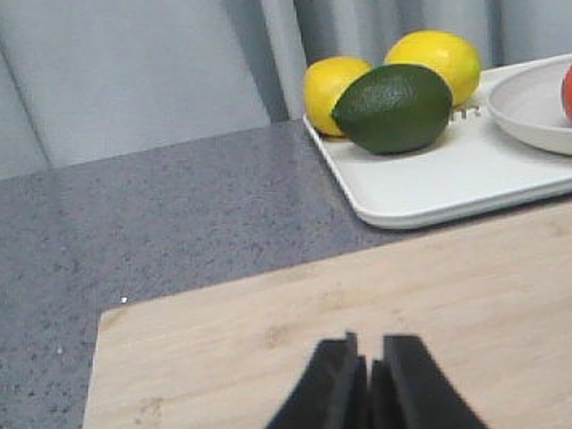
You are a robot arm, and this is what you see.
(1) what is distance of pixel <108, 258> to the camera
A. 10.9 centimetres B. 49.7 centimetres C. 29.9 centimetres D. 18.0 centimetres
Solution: B.
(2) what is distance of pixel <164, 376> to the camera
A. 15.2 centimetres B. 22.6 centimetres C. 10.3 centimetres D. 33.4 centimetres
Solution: D.
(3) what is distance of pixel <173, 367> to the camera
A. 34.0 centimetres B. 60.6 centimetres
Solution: A.
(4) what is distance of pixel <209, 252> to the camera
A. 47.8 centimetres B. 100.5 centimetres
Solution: A.
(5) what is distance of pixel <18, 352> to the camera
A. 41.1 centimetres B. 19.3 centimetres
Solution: A.
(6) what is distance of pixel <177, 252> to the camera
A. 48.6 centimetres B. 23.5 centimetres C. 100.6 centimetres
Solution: A.
